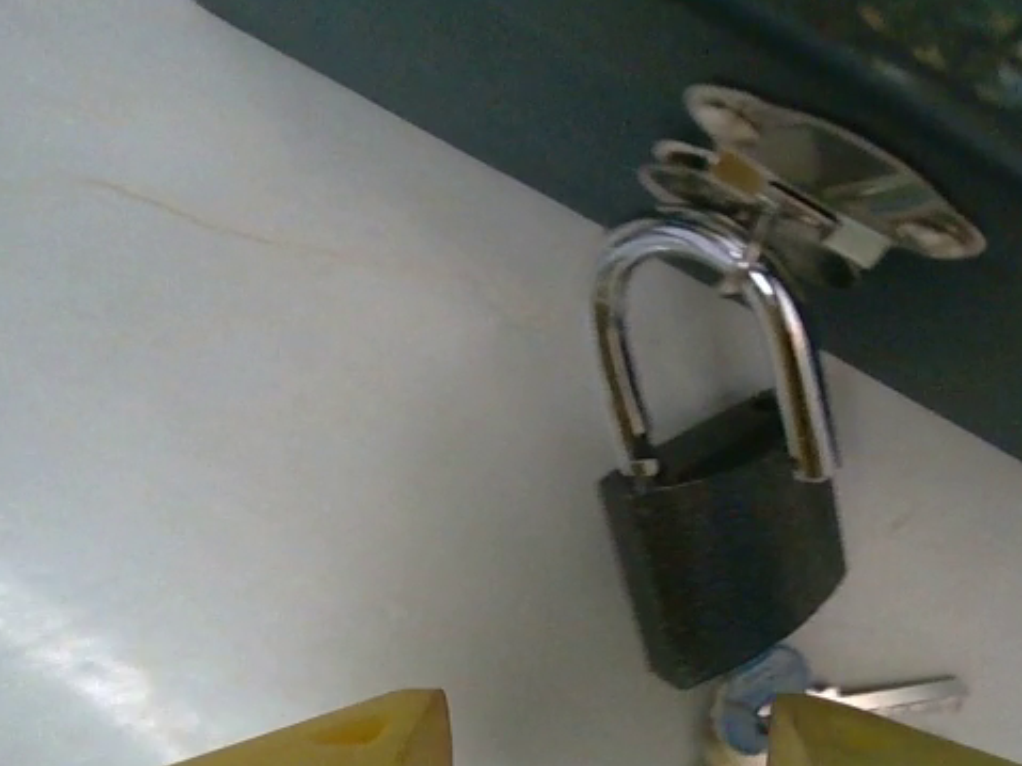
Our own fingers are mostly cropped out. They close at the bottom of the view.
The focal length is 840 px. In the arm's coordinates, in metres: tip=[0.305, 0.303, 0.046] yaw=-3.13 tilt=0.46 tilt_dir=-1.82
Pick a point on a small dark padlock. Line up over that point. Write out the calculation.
Small dark padlock: pixel (724, 540)
Spot straight below the gripper: (589, 662)
Gap right in the picture ≈ 0.013 m
Gap up in the picture ≈ 0.021 m
Picture right, in the arm's axes = (cos(yaw), sin(yaw)) = (cos(-3.13), sin(-3.13)) = (-1.000, -0.012)
Picture up, in the arm's axes = (-sin(yaw), cos(yaw)) = (0.012, -1.000)
Move = gap right × picture right + gap up × picture up = 0.013 × (-1.000, -0.012) + 0.021 × (0.012, -1.000) = (-0.013, -0.021) m
New position = tip + move = (0.305, 0.303) + (-0.013, -0.021) = (0.292, 0.282) m
Length of the move = √((-0.013)² + (-0.021)²) = 0.025 m
Lined up before the move (within 0.02 m)? 0.025 ≥ 0.02, so no
